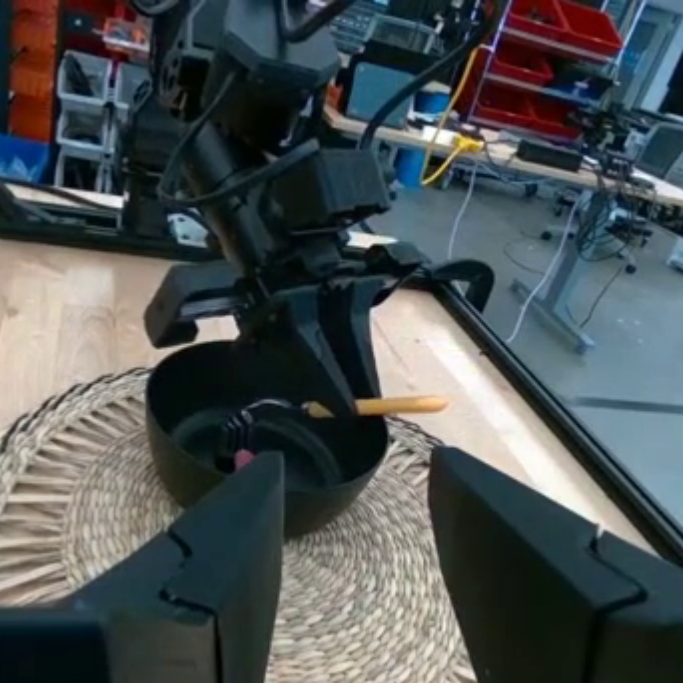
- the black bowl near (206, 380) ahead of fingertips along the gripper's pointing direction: 34.1 centimetres
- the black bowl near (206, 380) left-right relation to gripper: left
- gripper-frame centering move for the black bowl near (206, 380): 7.4 centimetres left / 12.2 centimetres down
